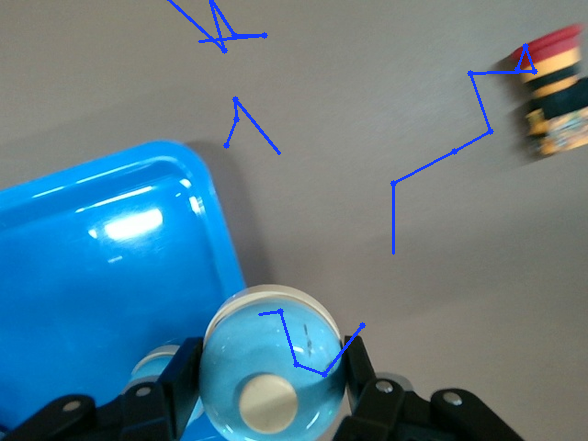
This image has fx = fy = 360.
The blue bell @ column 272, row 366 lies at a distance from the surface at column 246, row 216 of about 0.172 meters.
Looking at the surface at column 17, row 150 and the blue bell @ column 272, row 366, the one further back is the surface at column 17, row 150.
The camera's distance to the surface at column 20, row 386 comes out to 0.304 meters.
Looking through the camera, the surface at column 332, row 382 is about 0.128 meters away.
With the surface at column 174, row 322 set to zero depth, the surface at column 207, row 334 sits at -0.143 meters.
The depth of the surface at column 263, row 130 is 0.276 meters.
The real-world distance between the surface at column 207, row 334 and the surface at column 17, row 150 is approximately 0.258 meters.
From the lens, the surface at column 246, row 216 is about 0.283 meters away.
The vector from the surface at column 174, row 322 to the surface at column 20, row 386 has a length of 0.150 meters.
